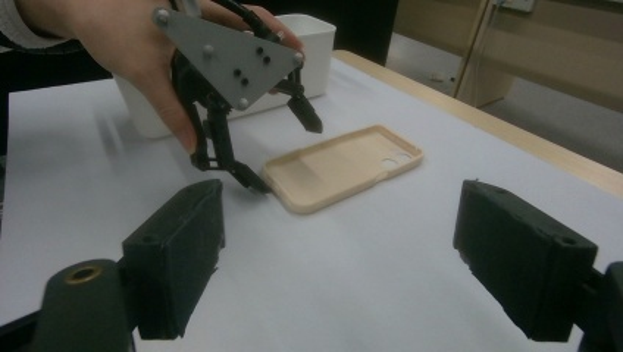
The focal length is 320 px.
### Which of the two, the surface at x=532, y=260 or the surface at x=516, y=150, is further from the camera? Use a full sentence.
In terms of distance to the camera, between the surface at x=532, y=260 and the surface at x=516, y=150 the larger belongs to the surface at x=516, y=150.

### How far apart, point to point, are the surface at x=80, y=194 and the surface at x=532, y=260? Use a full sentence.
The distance from the surface at x=80, y=194 to the surface at x=532, y=260 is 347 millimetres.

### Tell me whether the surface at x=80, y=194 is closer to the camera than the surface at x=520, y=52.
yes

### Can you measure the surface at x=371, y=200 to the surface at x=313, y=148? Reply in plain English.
Straight-line distance, the surface at x=371, y=200 to the surface at x=313, y=148: 92 millimetres.

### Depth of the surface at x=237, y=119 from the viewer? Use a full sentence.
Looking through the camera, the surface at x=237, y=119 is about 413 millimetres away.

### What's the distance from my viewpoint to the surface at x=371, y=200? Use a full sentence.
Measured from the camera, the surface at x=371, y=200 is 303 millimetres away.

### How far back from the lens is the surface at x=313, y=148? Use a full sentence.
The distance between the camera and the surface at x=313, y=148 comes out to 355 millimetres.

